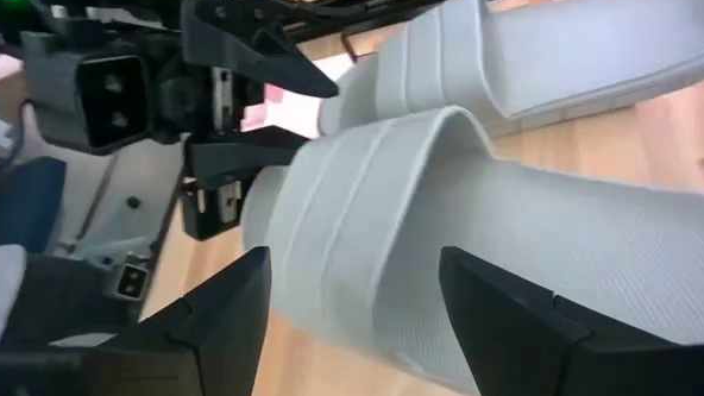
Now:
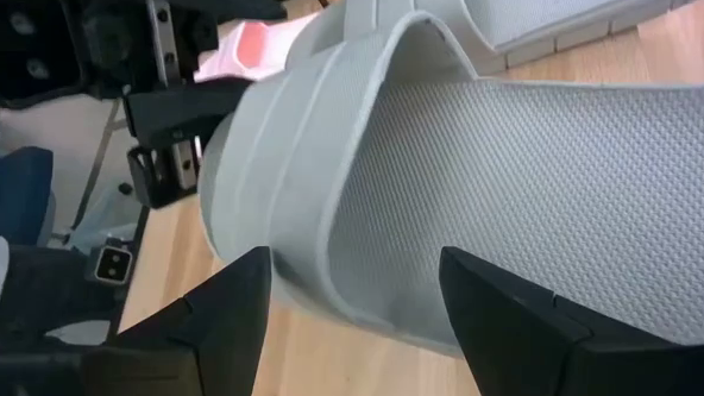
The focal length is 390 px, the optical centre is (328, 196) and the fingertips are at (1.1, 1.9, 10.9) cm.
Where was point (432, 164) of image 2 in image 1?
[460, 226]
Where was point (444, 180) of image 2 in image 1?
[470, 238]
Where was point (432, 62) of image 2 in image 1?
[461, 145]
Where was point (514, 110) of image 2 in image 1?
[529, 186]
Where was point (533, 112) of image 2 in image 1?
[545, 190]
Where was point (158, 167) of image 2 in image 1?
[202, 201]
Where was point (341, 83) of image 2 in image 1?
[390, 159]
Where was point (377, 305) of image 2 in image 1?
[408, 344]
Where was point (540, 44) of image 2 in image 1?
[550, 114]
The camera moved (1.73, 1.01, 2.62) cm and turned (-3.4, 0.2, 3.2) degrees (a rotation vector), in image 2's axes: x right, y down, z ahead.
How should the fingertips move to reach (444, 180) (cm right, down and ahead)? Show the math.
Same point in image 1: (470, 238)
Lens distortion: small
Corrected for the turn = (470, 238) rotated by (3.4, -0.2, -3.2) degrees = (469, 207)
Shift in y = 207 − 180 = 27 px
Pixels from centre = 207 − 196 = 11 px
Depth = (focal length × move down − pixels from centre × move ahead) / shift = (390 × 1.01 − 11 × 2.62) / 27 = (393.9 − 28.82) / 27 = 365.08 / 27 = 13.5 cm
Right of the camera = (x − centre x) × depth / focal length = (444 − 328) × 13.5 / 390 = 4.0 cm
Down from the camera = (y − centre y) × depth / focal length = (180 − 196) × 13.5 / 390 = -0.6 cm
From the fingertips = (right, down, depth) − fingertips = (4.0, -0.6, 13.5) − (1.1, 1.9, 10.9) = (2.9, -2.5, 2.6) cm
If I closed now, would that point be between the fingertips? no
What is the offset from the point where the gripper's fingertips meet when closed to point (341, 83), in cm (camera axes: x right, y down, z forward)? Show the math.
Same point in image 1: (390, 159)
Lens distortion: small
Corrected for the turn = (390, 159) rotated by (3.4, -0.2, -3.2) degrees = (386, 132)
Shift in y = 132 − 83 = 49 px
Pixels from centre = 132 − 196 = -64 px
Depth = (focal length × move down − pixels from centre × move ahead) / shift = (390 × 1.01 − (-64) × 2.62) / 49 = (393.9 − (-167.68)) / 49 = 561.58 / 49 = 11.5 cm
Right of the camera = (x − centre x) × depth / focal length = (341 − 328) × 11.5 / 390 = 0.4 cm
Down from the camera = (y − centre y) × depth / focal length = (83 − 196) × 11.5 / 390 = -3.3 cm
From the fingertips = (right, down, depth) − fingertips = (0.4, -3.3, 11.5) − (1.1, 1.9, 10.9) = (-0.7, -5.2, 0.6) cm
If I closed now, would that point be between the fingertips? no
